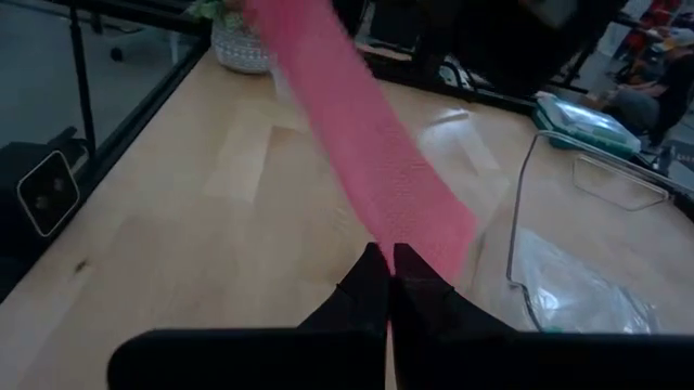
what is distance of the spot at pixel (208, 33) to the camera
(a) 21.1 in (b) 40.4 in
a
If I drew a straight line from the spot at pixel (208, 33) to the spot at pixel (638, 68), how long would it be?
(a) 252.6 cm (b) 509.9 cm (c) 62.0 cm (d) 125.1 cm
b
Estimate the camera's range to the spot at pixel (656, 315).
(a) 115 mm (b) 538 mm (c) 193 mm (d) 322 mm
d
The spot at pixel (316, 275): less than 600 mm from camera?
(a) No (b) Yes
b
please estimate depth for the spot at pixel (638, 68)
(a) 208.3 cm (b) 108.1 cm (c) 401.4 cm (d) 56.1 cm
c
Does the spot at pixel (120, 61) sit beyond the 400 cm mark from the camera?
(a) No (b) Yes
a
